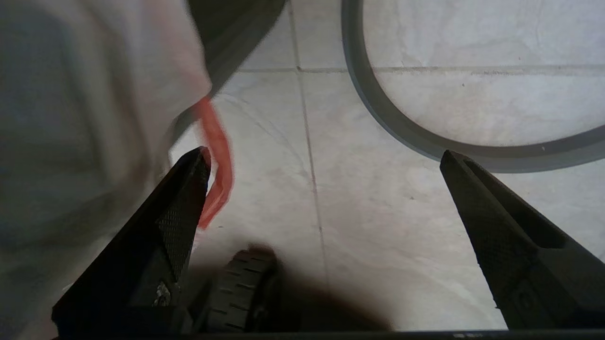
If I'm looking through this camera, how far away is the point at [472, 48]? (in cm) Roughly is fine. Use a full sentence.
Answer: The point at [472, 48] lies at roughly 22 centimetres from the camera.
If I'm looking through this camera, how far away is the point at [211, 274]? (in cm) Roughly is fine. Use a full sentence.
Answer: The point at [211, 274] lies at roughly 56 centimetres from the camera.
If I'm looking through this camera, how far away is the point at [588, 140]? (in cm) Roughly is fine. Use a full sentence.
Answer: The point at [588, 140] lies at roughly 24 centimetres from the camera.
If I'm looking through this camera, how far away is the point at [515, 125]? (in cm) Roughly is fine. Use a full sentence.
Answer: The point at [515, 125] lies at roughly 25 centimetres from the camera.
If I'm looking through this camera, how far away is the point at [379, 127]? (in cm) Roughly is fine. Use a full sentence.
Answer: The point at [379, 127] lies at roughly 29 centimetres from the camera.
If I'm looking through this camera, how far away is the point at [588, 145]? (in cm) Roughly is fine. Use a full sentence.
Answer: The point at [588, 145] lies at roughly 24 centimetres from the camera.
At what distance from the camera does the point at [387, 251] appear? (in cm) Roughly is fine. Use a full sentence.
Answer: From where the picture was taken, the point at [387, 251] is about 40 centimetres away.
